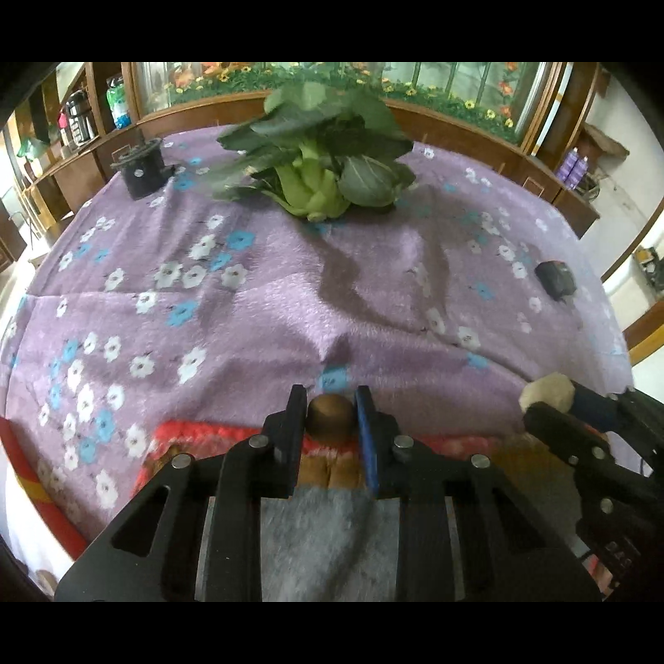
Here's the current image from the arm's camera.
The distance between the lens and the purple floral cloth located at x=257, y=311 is 150 mm.
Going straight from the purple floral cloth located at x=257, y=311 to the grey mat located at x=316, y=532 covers 127 mm.
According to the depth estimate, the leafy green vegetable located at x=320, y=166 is 161 mm from the camera.
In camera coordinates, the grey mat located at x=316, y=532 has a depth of 97 mm.
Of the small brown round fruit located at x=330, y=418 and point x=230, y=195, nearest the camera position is the small brown round fruit located at x=330, y=418.
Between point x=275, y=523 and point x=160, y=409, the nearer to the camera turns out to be point x=275, y=523.
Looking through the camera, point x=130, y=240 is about 187 mm away.
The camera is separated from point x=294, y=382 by 136 mm.
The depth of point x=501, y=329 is 174 mm.
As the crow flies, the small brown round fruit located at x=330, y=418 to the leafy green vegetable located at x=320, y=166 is 170 mm.
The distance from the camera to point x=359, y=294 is 154 mm.
